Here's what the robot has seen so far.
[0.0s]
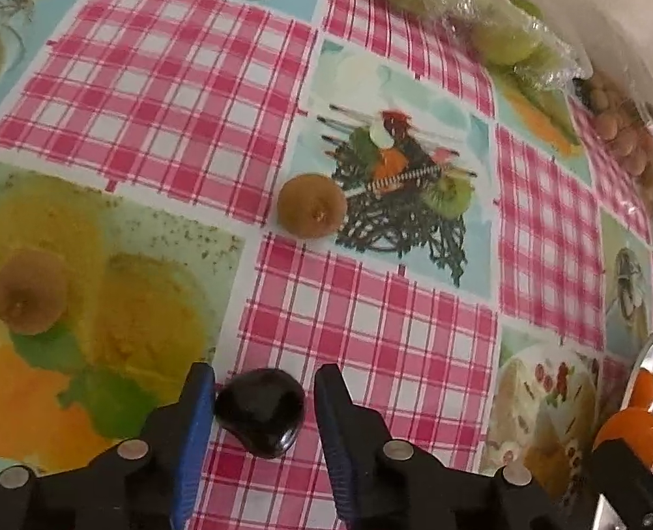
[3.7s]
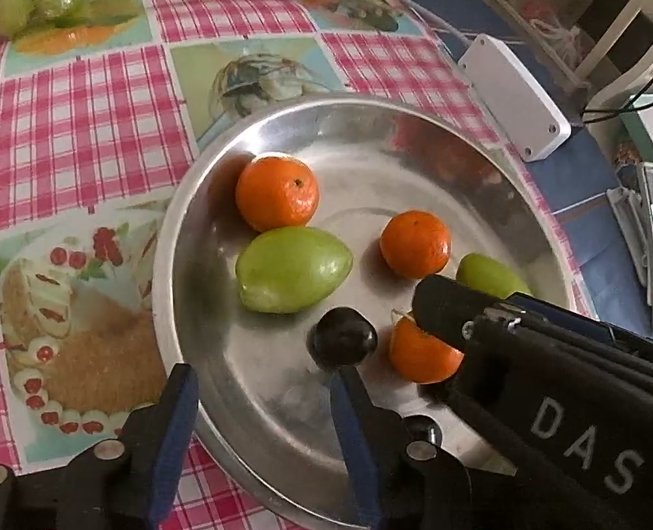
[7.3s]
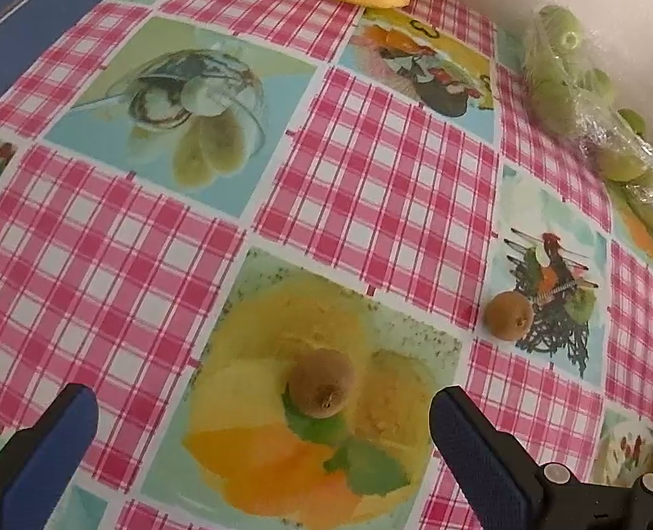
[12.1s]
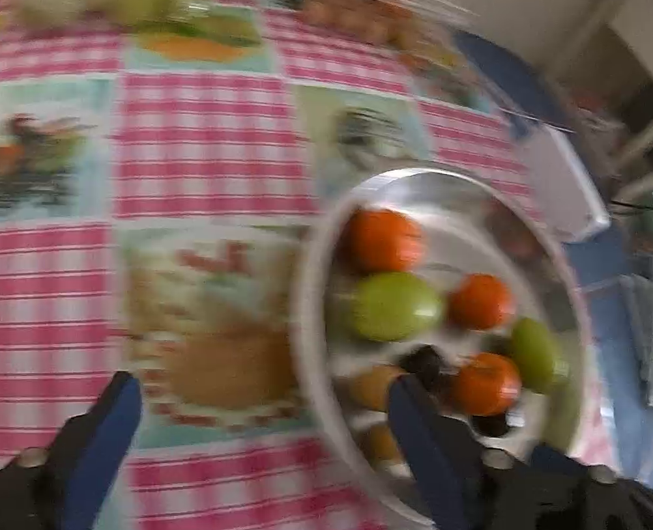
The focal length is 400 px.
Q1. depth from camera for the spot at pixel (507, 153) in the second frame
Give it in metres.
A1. Roughly 0.299 metres.

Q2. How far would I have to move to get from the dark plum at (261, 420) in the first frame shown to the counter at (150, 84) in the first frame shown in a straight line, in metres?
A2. Straight line: 0.141 metres.

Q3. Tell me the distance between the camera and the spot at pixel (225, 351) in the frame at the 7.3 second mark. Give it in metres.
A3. Roughly 0.154 metres.

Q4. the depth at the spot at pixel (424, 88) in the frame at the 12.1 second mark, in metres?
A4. Roughly 0.350 metres.

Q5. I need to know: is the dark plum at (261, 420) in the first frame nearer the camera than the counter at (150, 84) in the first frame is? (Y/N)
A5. Y

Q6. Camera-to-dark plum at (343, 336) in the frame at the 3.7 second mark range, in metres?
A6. Around 0.171 metres.

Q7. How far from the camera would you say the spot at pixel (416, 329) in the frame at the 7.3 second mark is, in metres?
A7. 0.183 metres or so.

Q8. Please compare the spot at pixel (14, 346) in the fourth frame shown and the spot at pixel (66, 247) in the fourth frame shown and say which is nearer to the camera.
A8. It looks like the spot at pixel (14, 346) in the fourth frame shown is nearer.

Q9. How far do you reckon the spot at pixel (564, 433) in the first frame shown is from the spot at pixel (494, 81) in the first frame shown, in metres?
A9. They're about 0.234 metres apart.

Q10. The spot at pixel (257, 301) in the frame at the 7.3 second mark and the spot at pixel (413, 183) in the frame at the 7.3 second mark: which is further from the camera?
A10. That would be the spot at pixel (413, 183) in the frame at the 7.3 second mark.

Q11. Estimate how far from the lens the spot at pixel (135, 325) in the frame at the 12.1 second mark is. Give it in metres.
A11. 0.177 metres or so.

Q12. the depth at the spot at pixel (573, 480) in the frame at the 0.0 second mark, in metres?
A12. 0.191 metres or so.

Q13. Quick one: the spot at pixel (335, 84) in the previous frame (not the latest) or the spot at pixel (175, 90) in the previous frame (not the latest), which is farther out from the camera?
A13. The spot at pixel (335, 84) in the previous frame (not the latest) is further.

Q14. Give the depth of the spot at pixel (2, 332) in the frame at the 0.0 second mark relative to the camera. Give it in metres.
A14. Looks like 0.101 metres.

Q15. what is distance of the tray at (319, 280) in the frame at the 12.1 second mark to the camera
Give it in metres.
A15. That's 0.193 metres.

